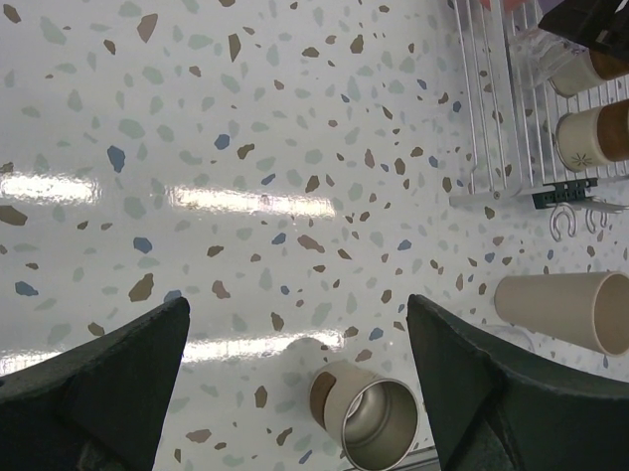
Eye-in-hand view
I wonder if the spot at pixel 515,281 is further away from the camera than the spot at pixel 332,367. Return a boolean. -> true
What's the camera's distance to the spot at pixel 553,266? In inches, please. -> 21.4 inches
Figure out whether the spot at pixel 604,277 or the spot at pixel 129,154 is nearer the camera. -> the spot at pixel 129,154
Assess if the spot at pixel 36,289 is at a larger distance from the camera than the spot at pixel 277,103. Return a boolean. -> false
